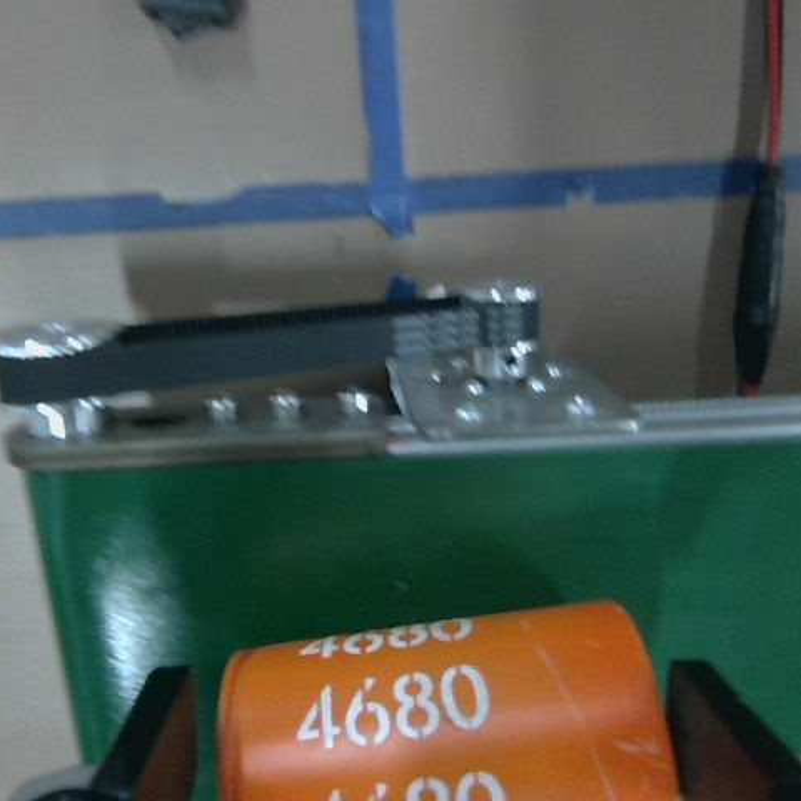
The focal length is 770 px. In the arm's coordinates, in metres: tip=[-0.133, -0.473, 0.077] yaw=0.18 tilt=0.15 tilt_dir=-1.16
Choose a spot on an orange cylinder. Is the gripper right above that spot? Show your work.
Orange cylinder: pixel (516, 705)
Spot straight below the gripper: (423, 681)
Offset right in the picture ≈ 0.013 m
Offset up in the picture ≈ 0.011 m, after correcting for the viewing angle (in raw pixels, the point is below the landing spot)
Picture right, in the arm's axes = (cos(yaw), sin(yaw)) = (cos(0.18), sin(0.18)) = (0.984, 0.179)
Picture up, in the arm's axes = (-sin(yaw), cos(yaw)) = (-0.179, 0.984)
Move = offset right · picture right + offset up · picture up = 0.013 · (0.984, 0.179) + 0.011 · (-0.179, 0.984) = (0.011, 0.013) m
Goal = tip + move = (-0.133, -0.473) + (0.011, 0.013) = (-0.122, -0.460) m
Distance to move = √(0.011² + 0.013²) = 0.017 m
Lined up (within 0.02 m)? 0.017 < 0.02, so yes
